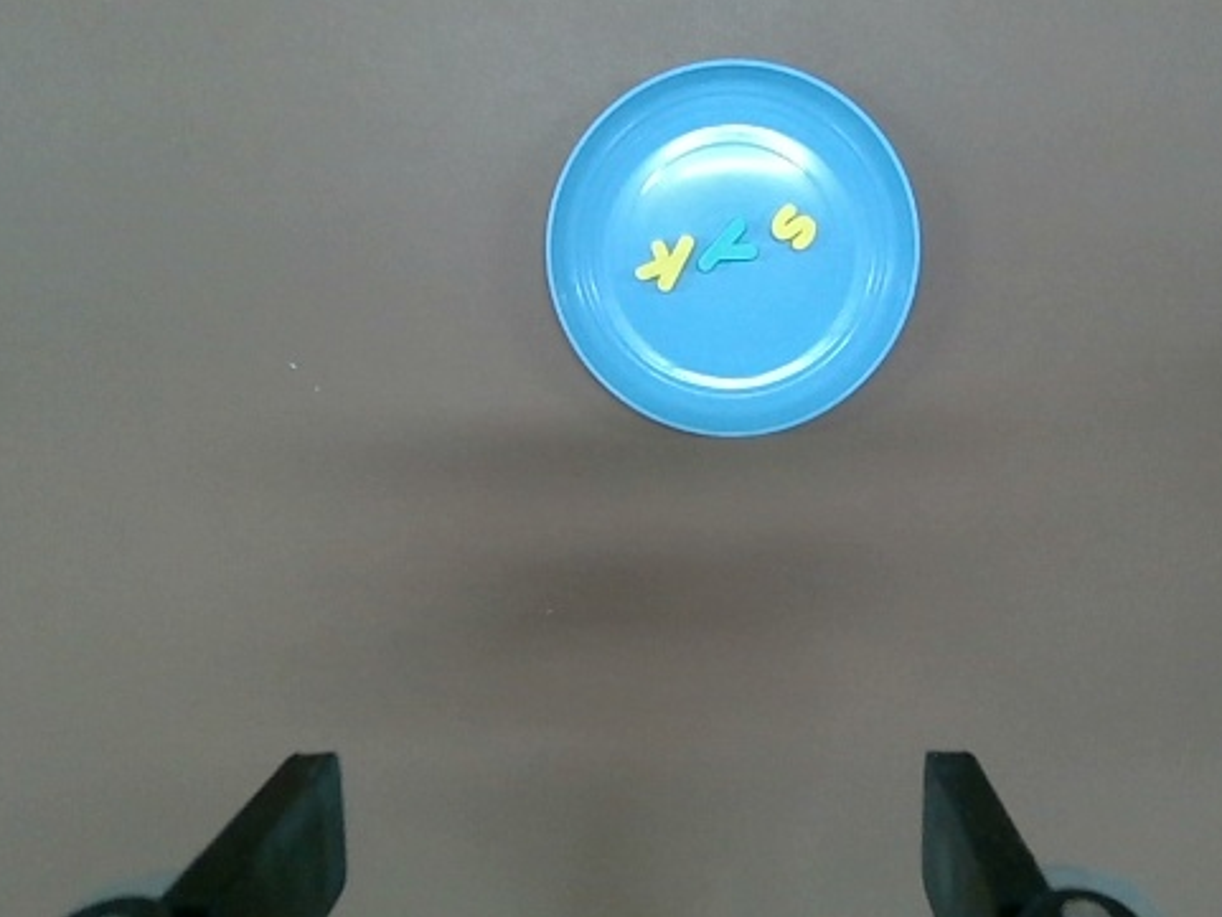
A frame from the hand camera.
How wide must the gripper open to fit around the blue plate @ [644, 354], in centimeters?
19.9 centimeters
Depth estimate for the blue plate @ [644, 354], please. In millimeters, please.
540 millimeters
